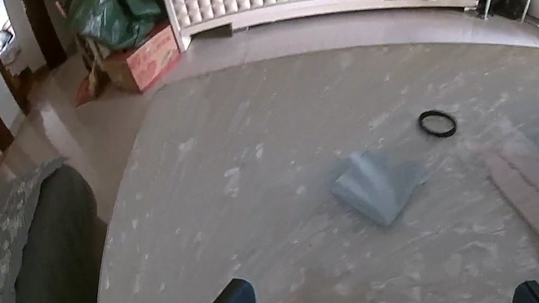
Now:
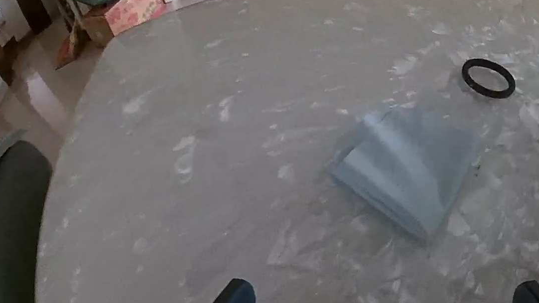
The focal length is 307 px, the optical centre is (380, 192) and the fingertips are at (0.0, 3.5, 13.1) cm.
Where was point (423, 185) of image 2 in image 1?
[386, 194]
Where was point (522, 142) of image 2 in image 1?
[458, 166]
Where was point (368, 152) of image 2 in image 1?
[351, 176]
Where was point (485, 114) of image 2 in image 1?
[432, 149]
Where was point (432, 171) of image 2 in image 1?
[392, 186]
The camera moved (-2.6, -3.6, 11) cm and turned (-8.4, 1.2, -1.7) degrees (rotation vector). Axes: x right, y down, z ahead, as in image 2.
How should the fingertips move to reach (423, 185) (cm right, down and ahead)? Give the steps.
In image 1: (386, 194)
Lens distortion: small
Without the rotation = (386, 194) rotated by (8.4, -1.2, 1.7) degrees = (380, 149)
Parallax in x = 380 − 423 = -43 px
Pixels from centre = 380 − 380 = 0 px
Depth = (focal length × move right − pixels from centre × move ahead) / parallax = (307 × (-2.6) − 0 × 11) / (-43) = (-798.2 − 0) / (-43) = -798.2 / (-43) = 18.6 cm
Right of the camera = (x − centre x) × depth / focal length = (423 − 380) × 18.6 / 307 = 2.6 cm
Down from the camera = (y − centre y) × depth / focal length = (185 − 192) × 18.6 / 307 = -0.4 cm
From the fingertips = (right, down, depth) − fingertips = (2.6, -0.4, 18.6) − (0.0, 3.5, 13.1) = (2.6, -3.9, 5.5) cm
Would closing now pinch that exact spot? no
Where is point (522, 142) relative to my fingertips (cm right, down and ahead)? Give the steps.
In image 1: (458, 166)
Lens distortion: too large to triangulate
Depth by eye ≈ 20.8 cm
Right of the camera ≈ 10.5 cm
Down from the camera ≈ -3.6 cm
From the fingertips = (right, down, depth) − fingertips = (10.5, -3.6, 20.8) − (0.0, 3.5, 13.1) = (10.5, -7.1, 7.7) cm
Would closing now pinch that exact spot? no
